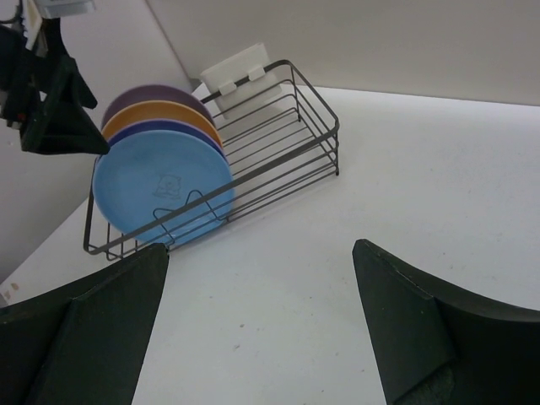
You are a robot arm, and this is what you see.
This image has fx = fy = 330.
which way to nudge the arm for the tan-yellow plate at pixel x=156, y=109, left or right
Left, I think.
How far off is the blue plate at pixel x=154, y=172 from whoever took this picture?
It's about 18.6 in away.
Which way is the blue plate at pixel x=154, y=172 from the fingertips, left or right, and how far?
6.3 in to the left, approximately.
please estimate depth for the tan-yellow plate at pixel x=156, y=109
Close to 19.1 in.
